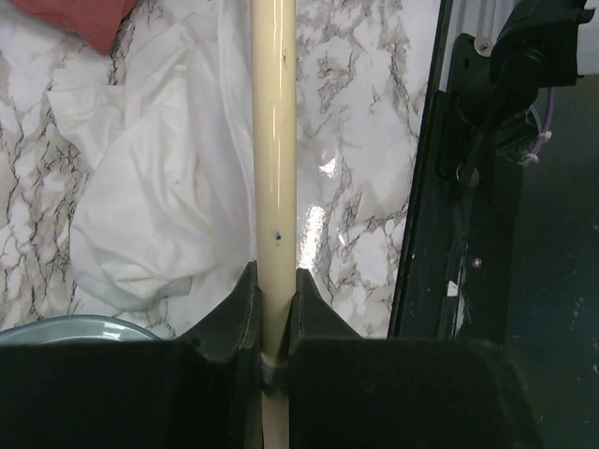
<question>How far is the spot at pixel <555, 354> from where the picture was taken?</question>
<answer>39.8cm</answer>
<question>Camera distance of the spot at pixel <499, 54>?</question>
<answer>33.3cm</answer>
<question>If I drew a straight line from the spot at pixel <527, 103> to the spot at pixel <555, 354>, how long would it be?</question>
<answer>27.0cm</answer>
